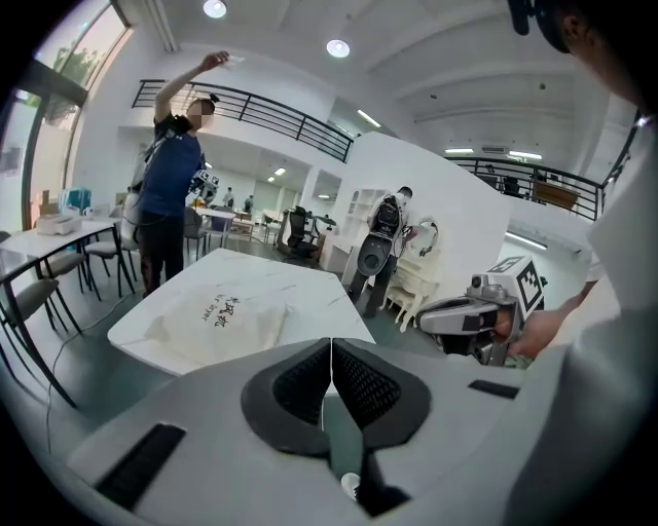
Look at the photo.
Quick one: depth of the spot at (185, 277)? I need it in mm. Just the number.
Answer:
430
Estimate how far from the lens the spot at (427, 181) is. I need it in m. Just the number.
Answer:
2.175
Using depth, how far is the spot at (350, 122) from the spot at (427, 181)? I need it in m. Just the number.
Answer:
4.947
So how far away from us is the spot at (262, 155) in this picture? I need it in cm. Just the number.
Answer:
375.4
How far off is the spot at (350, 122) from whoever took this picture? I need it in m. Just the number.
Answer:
4.832
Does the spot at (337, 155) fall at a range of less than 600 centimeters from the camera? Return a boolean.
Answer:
True
